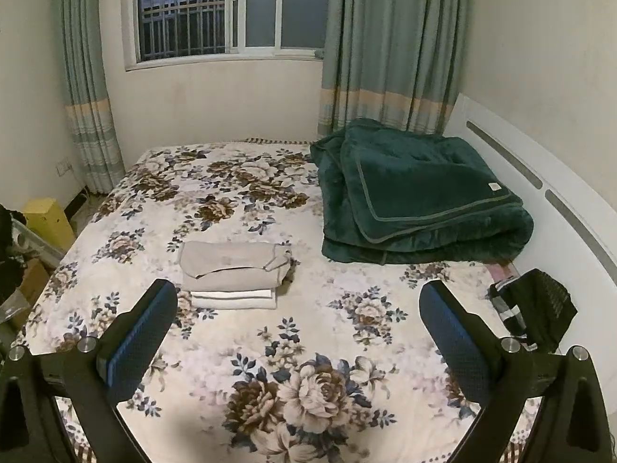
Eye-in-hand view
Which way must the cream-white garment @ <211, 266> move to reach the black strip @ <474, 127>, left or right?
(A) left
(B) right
B
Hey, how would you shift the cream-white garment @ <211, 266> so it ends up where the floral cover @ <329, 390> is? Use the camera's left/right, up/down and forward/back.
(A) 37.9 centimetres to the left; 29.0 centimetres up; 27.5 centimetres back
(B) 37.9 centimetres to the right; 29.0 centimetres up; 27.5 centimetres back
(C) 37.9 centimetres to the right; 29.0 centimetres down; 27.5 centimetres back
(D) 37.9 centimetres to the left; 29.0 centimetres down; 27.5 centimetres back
C
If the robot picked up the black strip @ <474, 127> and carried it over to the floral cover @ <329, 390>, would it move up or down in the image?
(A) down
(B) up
A
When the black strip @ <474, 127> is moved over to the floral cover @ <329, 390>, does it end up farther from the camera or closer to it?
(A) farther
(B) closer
B
